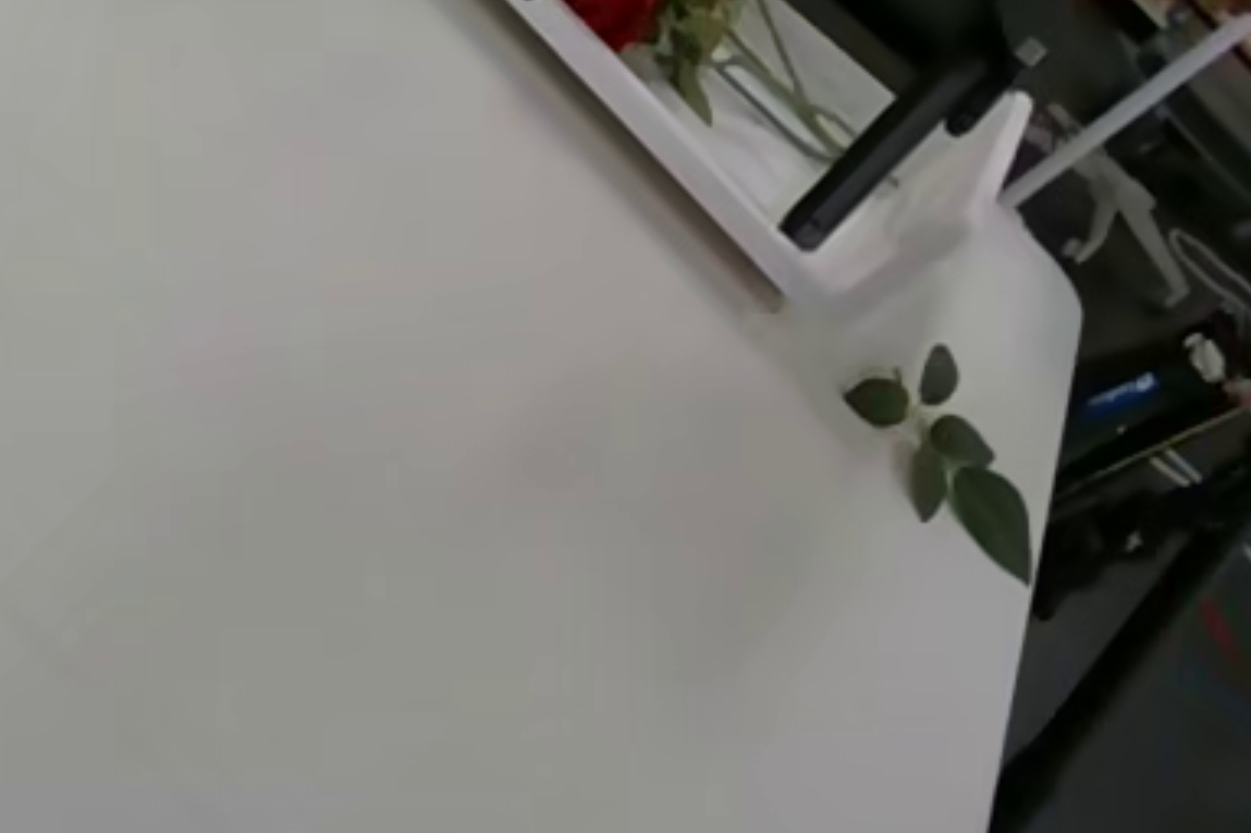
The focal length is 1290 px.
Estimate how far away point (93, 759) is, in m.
0.375
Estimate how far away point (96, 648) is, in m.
0.396
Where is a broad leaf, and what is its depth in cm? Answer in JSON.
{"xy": [994, 511], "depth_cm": 75.5}
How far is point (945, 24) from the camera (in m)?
0.312
